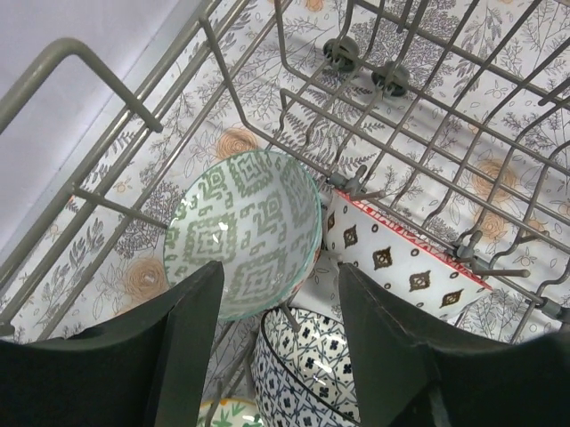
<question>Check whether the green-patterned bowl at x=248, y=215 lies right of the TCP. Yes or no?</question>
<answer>No</answer>
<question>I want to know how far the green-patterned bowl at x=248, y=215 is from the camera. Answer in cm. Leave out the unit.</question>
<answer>27.0</answer>
